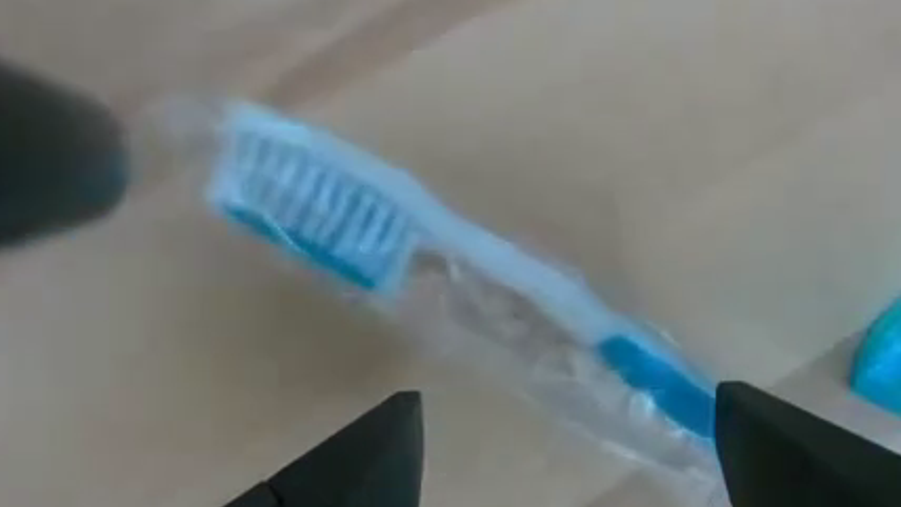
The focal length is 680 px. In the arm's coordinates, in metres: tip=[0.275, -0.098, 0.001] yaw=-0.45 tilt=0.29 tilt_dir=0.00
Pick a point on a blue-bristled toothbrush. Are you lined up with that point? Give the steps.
Blue-bristled toothbrush: at (310, 190)
Spot straight below the gripper: (557, 359)
Error right in the image: about -0.040 m
Error up in the image: about 0.031 m
Image right, in the arm's axes = (cos(yaw), sin(yaw)) = (cos(-0.45), sin(-0.45)) = (0.900, -0.435)
Image up, in the arm's axes = (-sin(yaw), cos(yaw)) = (0.435, 0.900)
Move = error right * image right + error up * image up = -0.040 * (0.900, -0.435) + 0.031 * (0.435, 0.900) = (-0.023, 0.045) m
New position = tip + move = (0.275, -0.098) + (-0.023, 0.045) = (0.252, -0.053) m
Length of the move = sqrt((-0.023)^2 + 0.045^2) = 0.051 m
Lined up (within 0.02 m)? 0.051 >= 0.02, so no
